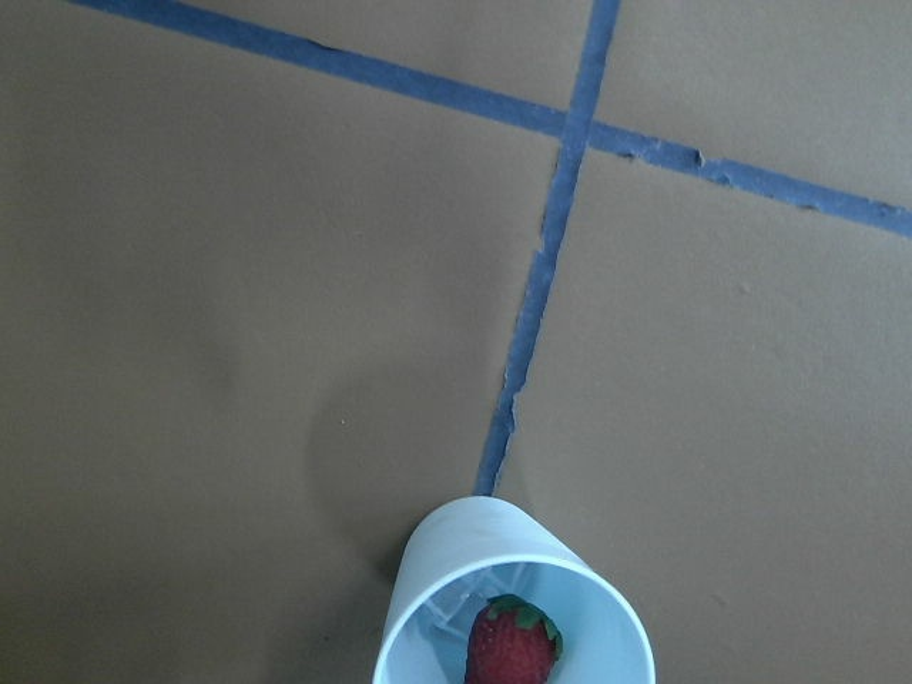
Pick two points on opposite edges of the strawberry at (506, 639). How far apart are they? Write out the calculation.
Actual size ≈ 3.1 cm
Edge pixels: (470, 639), (560, 639)
Size in the image = 560 − 470 = 90 px
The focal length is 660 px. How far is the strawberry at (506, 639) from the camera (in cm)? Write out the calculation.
Depth = focal length × actual size / size in the image = 660 × 3.1 / 90 = 22.7 cm
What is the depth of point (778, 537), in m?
0.270
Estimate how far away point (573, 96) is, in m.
0.247
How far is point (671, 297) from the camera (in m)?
0.257
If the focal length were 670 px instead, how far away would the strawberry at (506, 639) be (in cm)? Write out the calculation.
Depth = focal length × actual size / size in the image = 670 × 3.1 / 90 = 23.1 cm
